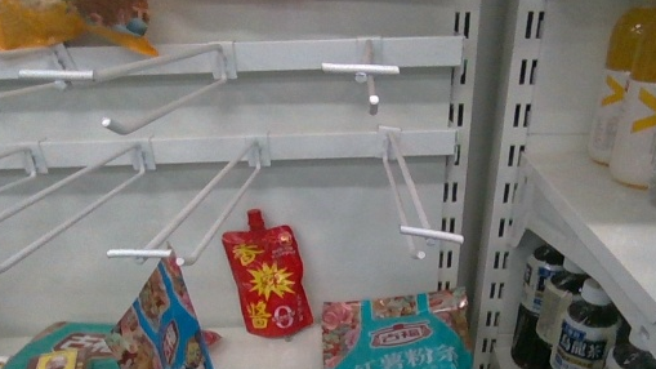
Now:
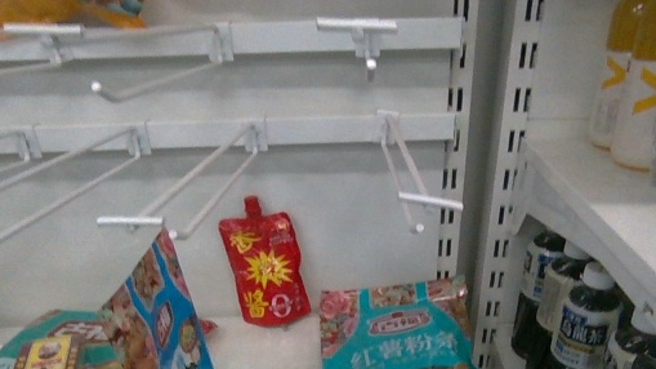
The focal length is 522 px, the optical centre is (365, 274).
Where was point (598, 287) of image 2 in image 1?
[597, 302]
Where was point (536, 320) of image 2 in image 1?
[536, 332]
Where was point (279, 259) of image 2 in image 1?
[281, 271]
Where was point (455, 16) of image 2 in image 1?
[456, 34]
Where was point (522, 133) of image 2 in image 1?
[522, 148]
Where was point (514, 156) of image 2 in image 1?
[514, 170]
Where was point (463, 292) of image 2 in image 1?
[463, 303]
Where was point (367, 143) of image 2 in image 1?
[369, 158]
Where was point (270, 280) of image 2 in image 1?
[272, 292]
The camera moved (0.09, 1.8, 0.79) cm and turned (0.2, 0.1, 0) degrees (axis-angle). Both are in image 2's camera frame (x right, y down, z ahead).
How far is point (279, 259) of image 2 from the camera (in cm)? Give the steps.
Match in image 1: (281, 271)
Lens distortion: small
Without the rotation = (281, 271) rotated by (-0.2, -0.1, 0) degrees = (280, 273)
Shift in y = 273 - 259 = 14 px
Pixels from centre = 273 - 274 = -1 px
Depth = (focal length * move down - pixels from centre * move ahead) / shift = (522 * 1.8 - (-1) * 0.79) / 14 = (939.6 - (-0.79)) / 14 = 940.39 / 14 = 67.2 cm
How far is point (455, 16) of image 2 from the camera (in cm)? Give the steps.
Match in image 1: (456, 34)
Lens distortion: small
Without the rotation = (456, 34) rotated by (-0.2, -0.1, 0) degrees = (455, 36)
Shift in y = 36 - 16 = 20 px
Pixels from centre = 36 - 274 = -238 px
Depth = (focal length * move down - pixels from centre * move ahead) / shift = (522 * 1.8 - (-238) * 0.79) / 20 = (939.6 - (-188.02)) / 20 = 1127.62 / 20 = 56.4 cm
